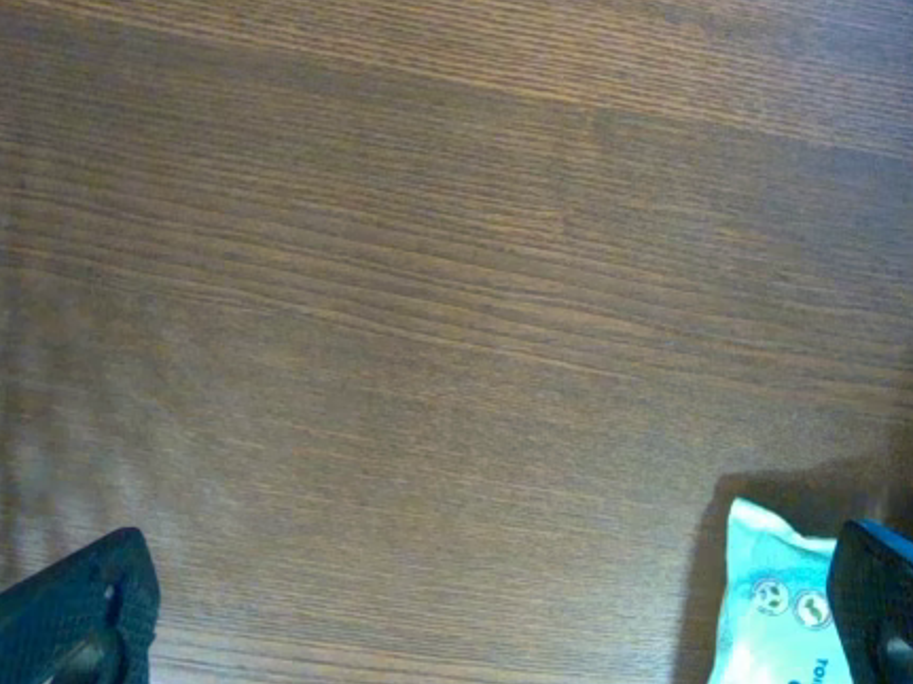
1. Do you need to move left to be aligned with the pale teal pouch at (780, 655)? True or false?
False.
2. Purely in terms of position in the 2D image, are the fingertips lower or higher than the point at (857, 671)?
Higher.
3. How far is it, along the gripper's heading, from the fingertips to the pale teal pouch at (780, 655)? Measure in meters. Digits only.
0.11
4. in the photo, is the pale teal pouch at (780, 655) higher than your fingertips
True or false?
False.
